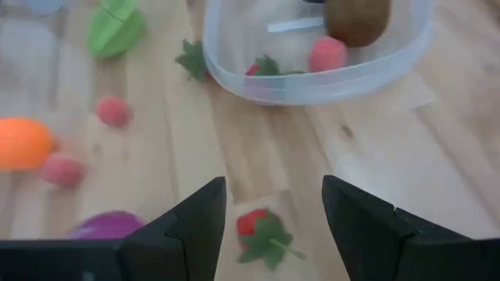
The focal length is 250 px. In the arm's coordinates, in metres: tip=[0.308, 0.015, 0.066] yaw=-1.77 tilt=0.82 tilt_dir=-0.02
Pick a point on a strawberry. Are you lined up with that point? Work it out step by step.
Strawberry: pixel (262, 231)
Spot straight below the gripper: (288, 217)
Offset right in the picture ≈ -0.015 m
Offset up in the picture ≈ -0.013 m
Picture right, in the arm's axes = (cos(yaw), sin(yaw)) = (cos(-1.77), sin(-1.77)) = (-0.198, -0.980)
Picture up, in the arm's axes = (-sin(yaw), cos(yaw)) = (0.980, -0.198)
Move = offset right × picture right + offset up × picture up = -0.015 × (-0.198, -0.980) + (-0.013) × (0.980, -0.198) = (-0.010, 0.017) m
Goal = tip + move = (0.308, 0.015) + (-0.010, 0.017) = (0.298, 0.032) m
Length of the move = √((-0.010)² + 0.017²) = 0.01972 m
Lined up (within 0.02 m)? 0.01972 < 0.02, so yes
